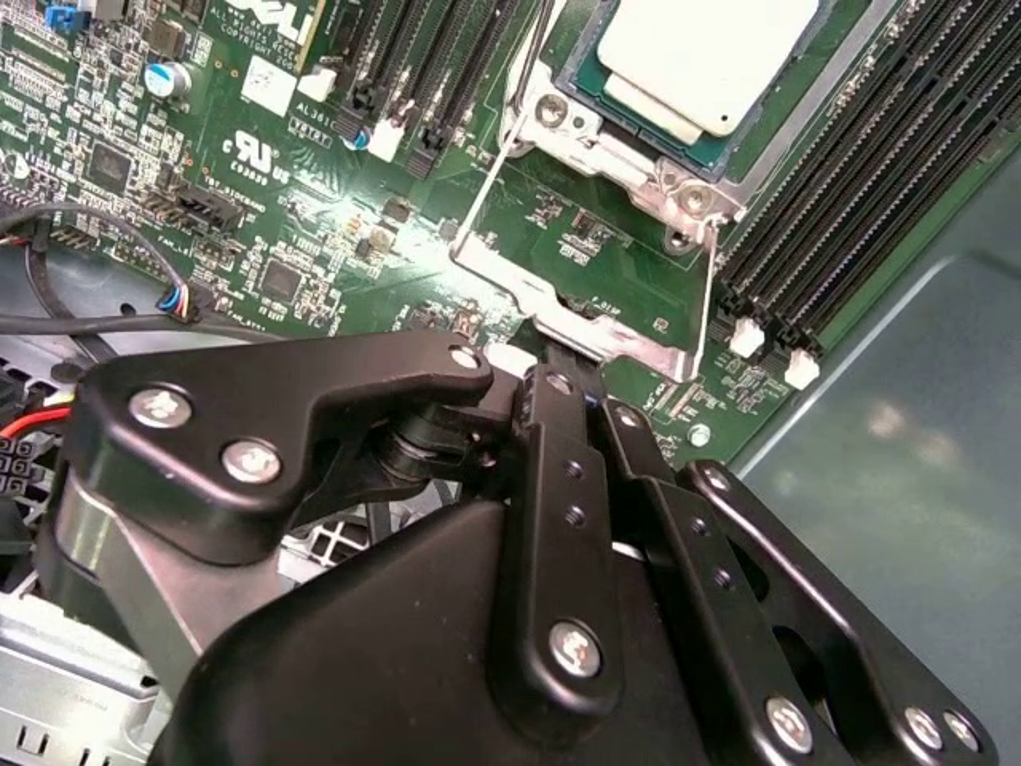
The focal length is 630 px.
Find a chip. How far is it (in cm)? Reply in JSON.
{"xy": [107, 171], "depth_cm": 18.7}
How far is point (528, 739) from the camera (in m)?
0.060
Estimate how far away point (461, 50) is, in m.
0.164
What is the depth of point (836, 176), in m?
0.173
